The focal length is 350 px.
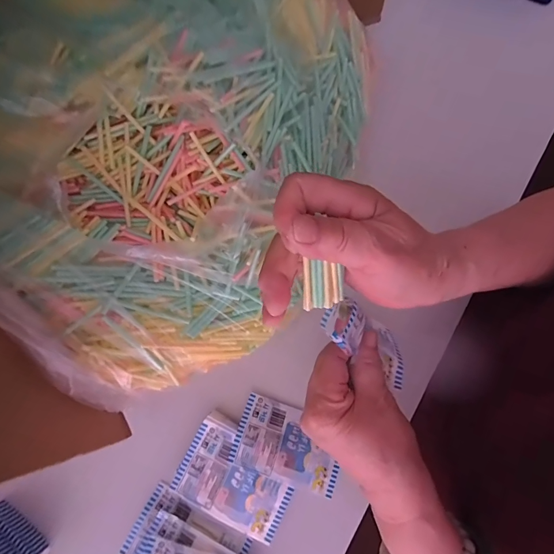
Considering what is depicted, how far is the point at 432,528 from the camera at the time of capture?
227 millimetres

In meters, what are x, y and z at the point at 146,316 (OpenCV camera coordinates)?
(-0.101, 0.031, 0.274)

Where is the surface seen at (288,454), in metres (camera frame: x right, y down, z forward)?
(0.011, 0.167, 0.332)

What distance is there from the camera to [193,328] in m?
0.29

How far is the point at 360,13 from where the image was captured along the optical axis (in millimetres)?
417

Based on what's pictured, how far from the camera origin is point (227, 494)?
0.32m

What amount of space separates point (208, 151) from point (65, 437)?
0.783 feet

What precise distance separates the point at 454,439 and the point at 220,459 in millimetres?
207

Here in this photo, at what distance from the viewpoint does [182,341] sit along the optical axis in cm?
28.5

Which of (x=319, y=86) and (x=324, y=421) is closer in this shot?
(x=324, y=421)

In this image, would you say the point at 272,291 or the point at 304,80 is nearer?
the point at 272,291

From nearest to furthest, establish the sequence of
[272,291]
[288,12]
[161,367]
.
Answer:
[272,291] < [161,367] < [288,12]

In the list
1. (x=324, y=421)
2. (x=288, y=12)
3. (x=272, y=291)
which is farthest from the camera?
(x=288, y=12)

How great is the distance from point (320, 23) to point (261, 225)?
0.20 meters

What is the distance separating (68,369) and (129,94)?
21.6cm

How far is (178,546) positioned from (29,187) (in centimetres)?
32.6

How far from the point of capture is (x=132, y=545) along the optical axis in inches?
12.60

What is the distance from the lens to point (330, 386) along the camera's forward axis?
248mm

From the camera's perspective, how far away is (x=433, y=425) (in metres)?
0.32

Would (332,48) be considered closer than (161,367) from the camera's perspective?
No

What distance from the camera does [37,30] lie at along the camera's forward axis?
26.7 centimetres

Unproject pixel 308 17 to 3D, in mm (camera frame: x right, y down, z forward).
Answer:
(28, -235, 319)

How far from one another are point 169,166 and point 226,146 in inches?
2.02
